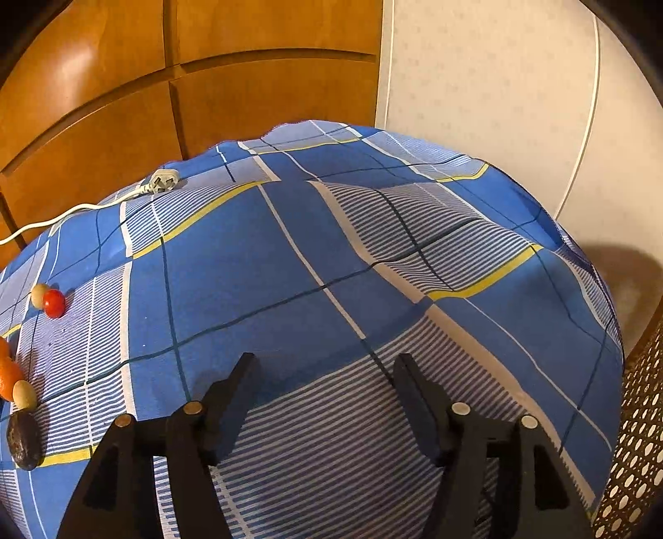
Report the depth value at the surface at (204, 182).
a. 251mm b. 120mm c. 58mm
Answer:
a
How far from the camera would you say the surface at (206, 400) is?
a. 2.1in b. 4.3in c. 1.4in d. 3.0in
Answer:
d
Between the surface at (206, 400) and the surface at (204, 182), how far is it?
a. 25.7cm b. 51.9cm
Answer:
a
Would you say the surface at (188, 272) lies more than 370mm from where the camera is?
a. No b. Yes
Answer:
a
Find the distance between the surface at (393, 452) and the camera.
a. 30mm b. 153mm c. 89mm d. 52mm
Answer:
c
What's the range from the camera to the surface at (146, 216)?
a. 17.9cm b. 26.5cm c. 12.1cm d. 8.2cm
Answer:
a
